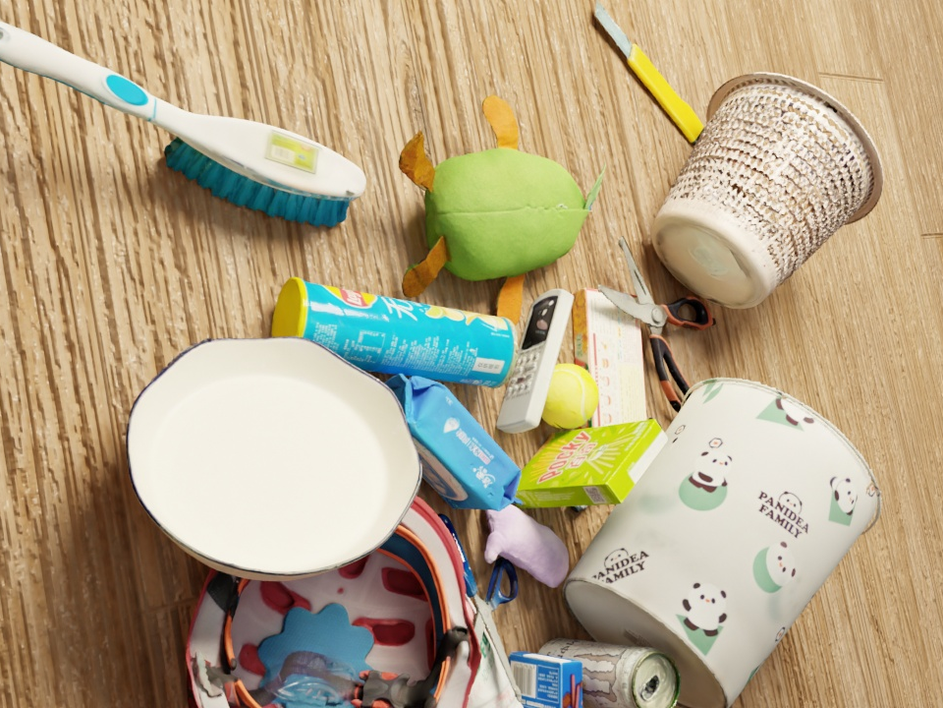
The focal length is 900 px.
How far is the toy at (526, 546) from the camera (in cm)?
85.3
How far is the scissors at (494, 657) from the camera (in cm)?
78.4
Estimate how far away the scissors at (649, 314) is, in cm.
100.0
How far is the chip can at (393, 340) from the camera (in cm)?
80.3
